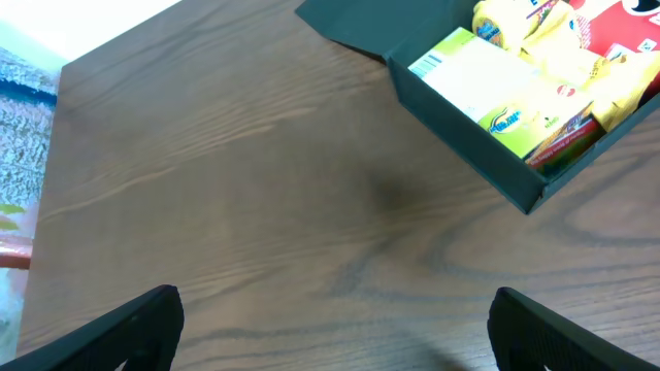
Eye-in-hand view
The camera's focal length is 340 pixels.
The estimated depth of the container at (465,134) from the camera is 11.8 in.
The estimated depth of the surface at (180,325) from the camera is 3.9 in.
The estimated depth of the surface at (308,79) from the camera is 17.5 in.
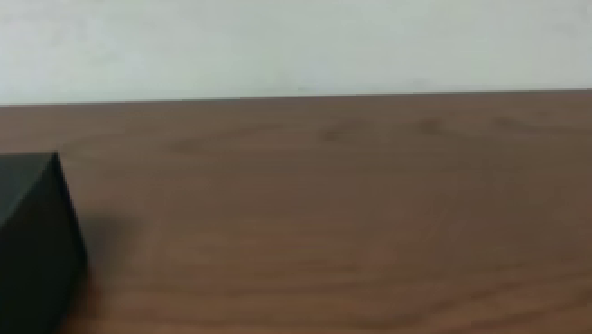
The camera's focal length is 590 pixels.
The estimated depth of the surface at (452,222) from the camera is 16.3 in.
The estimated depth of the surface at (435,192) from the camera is 17.8 in.
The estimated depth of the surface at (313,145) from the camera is 20.9 in.
